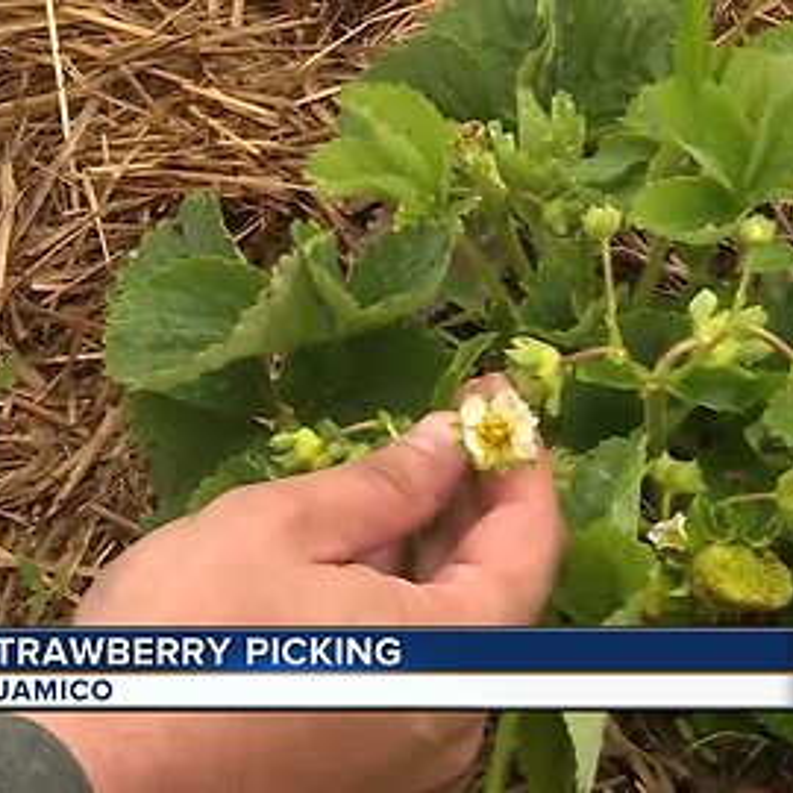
what is distance of the green leaf at (x=259, y=306) to the camera
Tell me briefly.

34.9 in from the camera.

what is distance of the green unripe strawberry to the camera
Tell me briefly.

34.2 in from the camera.

what is distance of the point at (x=732, y=118) to the camera
Tell me briefly.

35.7 in from the camera.

what is distance of the point at (x=265, y=585) to the camera
Tell me briefly.

31.5 in from the camera.

what is distance of the point at (x=289, y=309) to the camera
Tell me briefly.

35.2 in from the camera.

what is distance of the point at (x=550, y=30) to the camera
Tell me briefly.

37.6 in from the camera.

